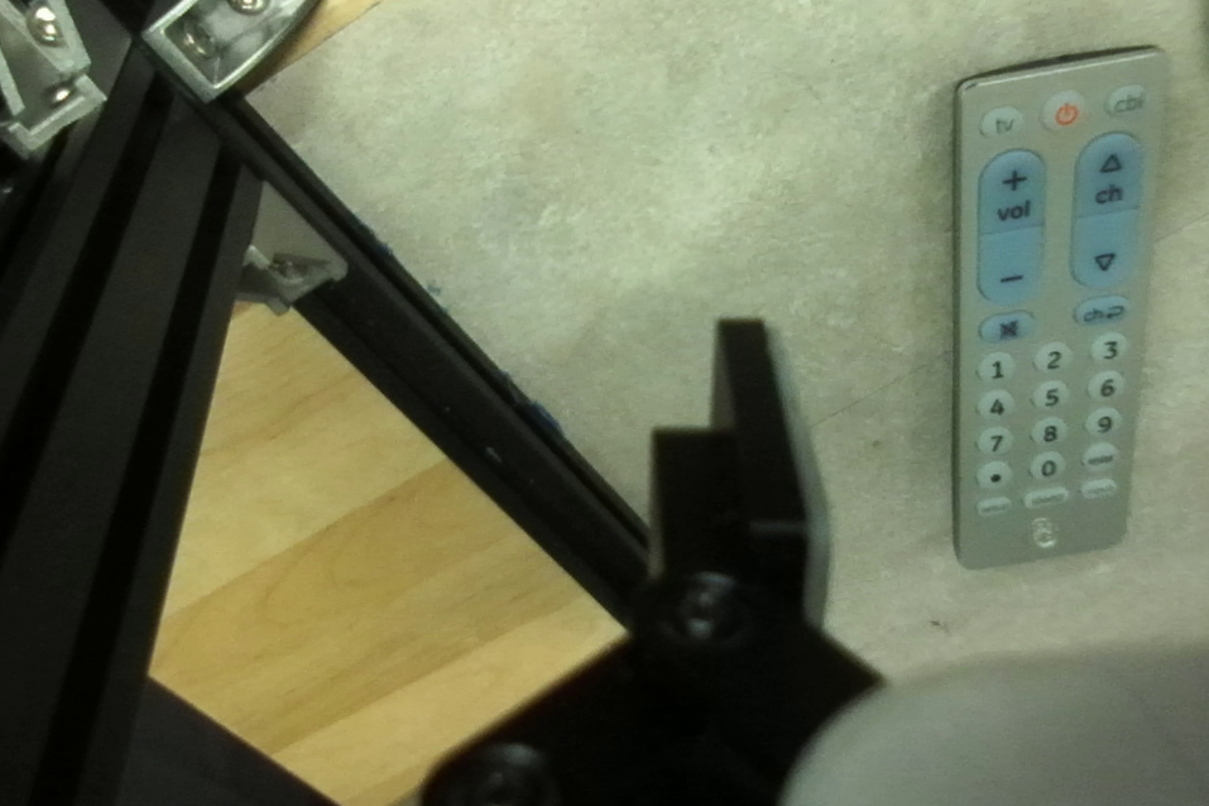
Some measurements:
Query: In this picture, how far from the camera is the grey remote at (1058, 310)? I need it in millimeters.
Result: The camera is 336 mm from the grey remote at (1058, 310).
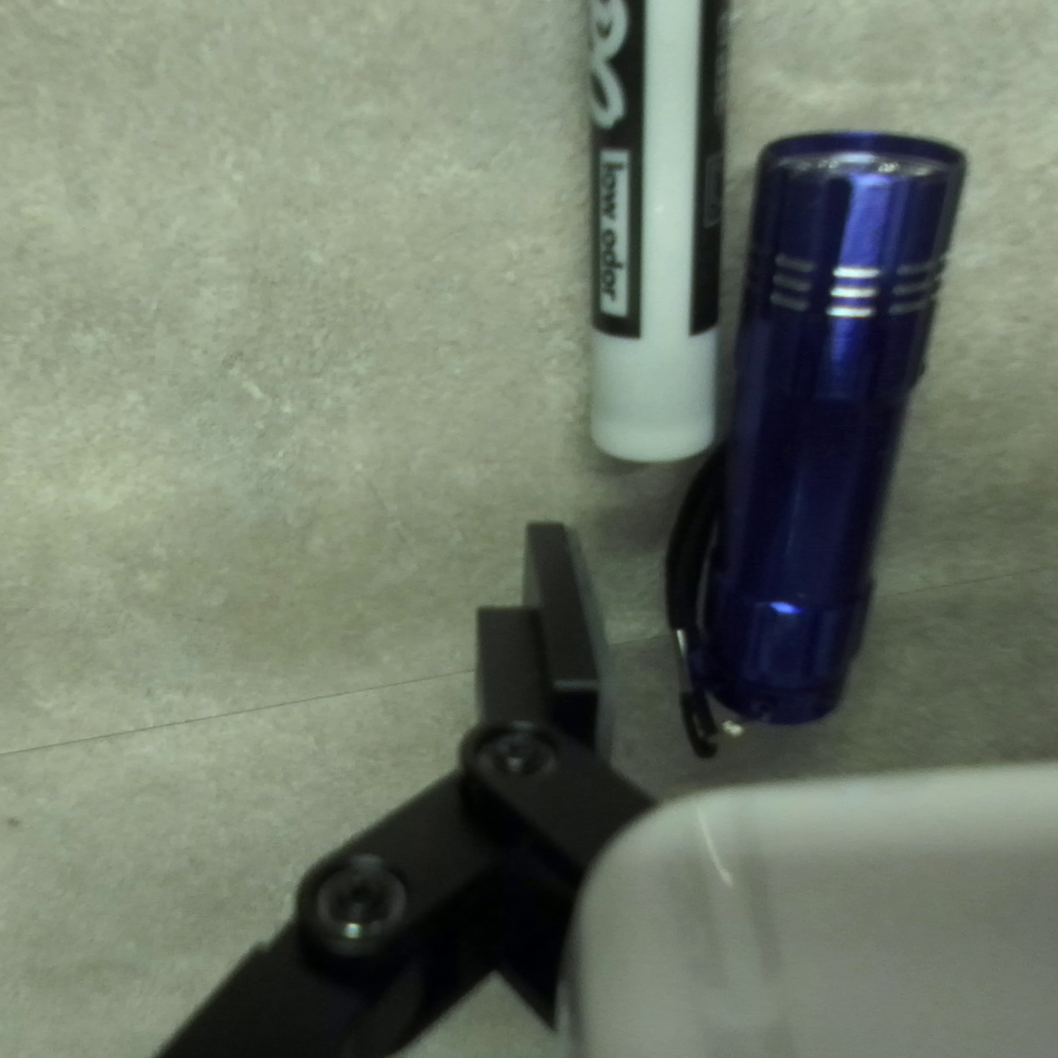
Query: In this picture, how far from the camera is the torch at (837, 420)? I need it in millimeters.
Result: The camera is 140 mm from the torch at (837, 420).
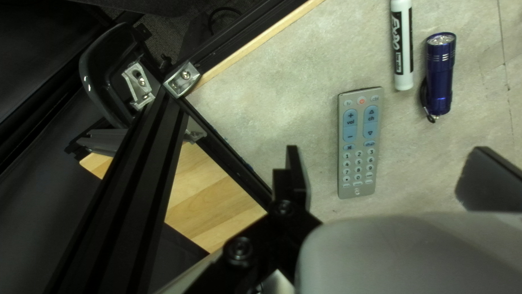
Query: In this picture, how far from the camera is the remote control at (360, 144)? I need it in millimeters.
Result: The camera is 337 mm from the remote control at (360, 144).
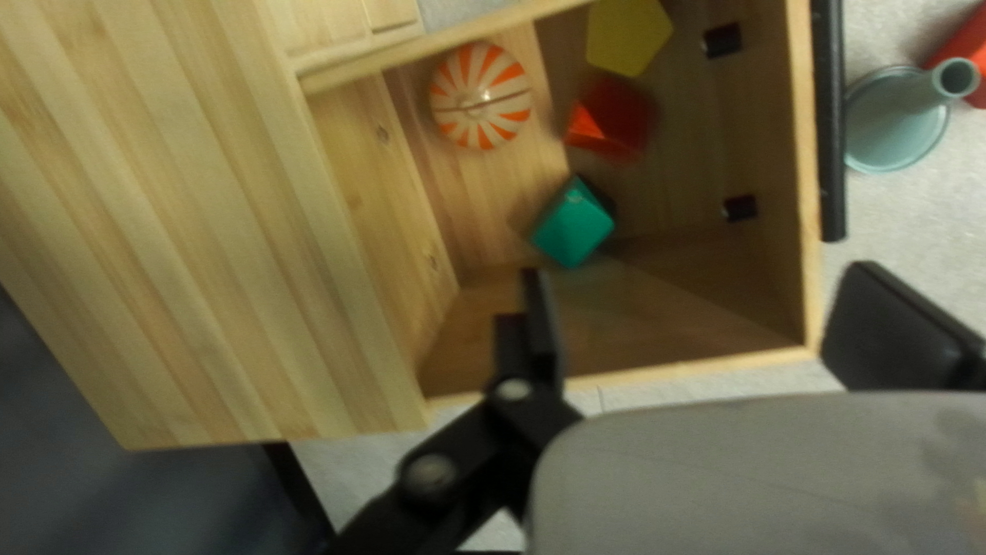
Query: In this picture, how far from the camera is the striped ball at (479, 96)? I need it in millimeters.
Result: The camera is 282 mm from the striped ball at (479, 96).
